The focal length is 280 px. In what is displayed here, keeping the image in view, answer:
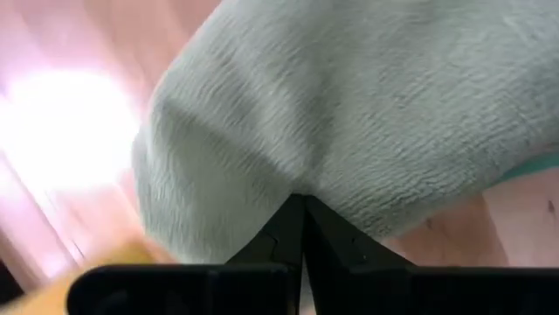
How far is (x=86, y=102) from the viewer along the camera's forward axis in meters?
0.17

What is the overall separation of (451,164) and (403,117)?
2.3cm

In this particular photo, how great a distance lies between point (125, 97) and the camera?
157mm

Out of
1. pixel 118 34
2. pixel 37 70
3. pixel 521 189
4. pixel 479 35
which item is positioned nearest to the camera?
pixel 479 35

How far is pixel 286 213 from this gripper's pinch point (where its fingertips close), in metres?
0.03

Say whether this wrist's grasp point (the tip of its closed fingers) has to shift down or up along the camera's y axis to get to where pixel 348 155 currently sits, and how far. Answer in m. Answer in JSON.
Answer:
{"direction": "up", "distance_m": 0.021}

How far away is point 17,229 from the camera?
234 mm

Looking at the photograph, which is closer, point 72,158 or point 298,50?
point 298,50

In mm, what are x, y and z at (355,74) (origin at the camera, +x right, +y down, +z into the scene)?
(27, -31, 102)

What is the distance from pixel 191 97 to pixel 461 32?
0.322ft

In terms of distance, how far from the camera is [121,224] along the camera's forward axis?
0.19 meters

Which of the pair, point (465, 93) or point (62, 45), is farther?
point (62, 45)

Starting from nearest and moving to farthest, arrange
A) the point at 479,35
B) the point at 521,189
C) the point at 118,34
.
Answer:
the point at 479,35 < the point at 521,189 < the point at 118,34

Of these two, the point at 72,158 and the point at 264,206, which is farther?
the point at 72,158

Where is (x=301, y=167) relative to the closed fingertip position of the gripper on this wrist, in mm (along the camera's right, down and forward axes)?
(-2, -16, -1)

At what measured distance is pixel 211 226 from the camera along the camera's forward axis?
0.13m

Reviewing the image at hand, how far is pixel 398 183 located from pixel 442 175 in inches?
0.59

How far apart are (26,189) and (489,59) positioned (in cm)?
29.3

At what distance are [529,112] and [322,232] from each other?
3.03 inches

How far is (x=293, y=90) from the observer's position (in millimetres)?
103

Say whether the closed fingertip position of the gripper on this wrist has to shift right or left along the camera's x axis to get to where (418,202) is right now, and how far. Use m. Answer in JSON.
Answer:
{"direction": "right", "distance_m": 0.040}

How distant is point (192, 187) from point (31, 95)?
146 millimetres

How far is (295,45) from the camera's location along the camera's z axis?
0.10 m

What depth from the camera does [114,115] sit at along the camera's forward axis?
0.538 ft

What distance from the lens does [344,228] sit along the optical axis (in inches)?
2.96

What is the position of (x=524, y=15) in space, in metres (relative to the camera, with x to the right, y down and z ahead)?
(0.074, -0.044, 0.085)

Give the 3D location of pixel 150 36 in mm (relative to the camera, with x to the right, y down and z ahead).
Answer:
(-66, -62, 141)
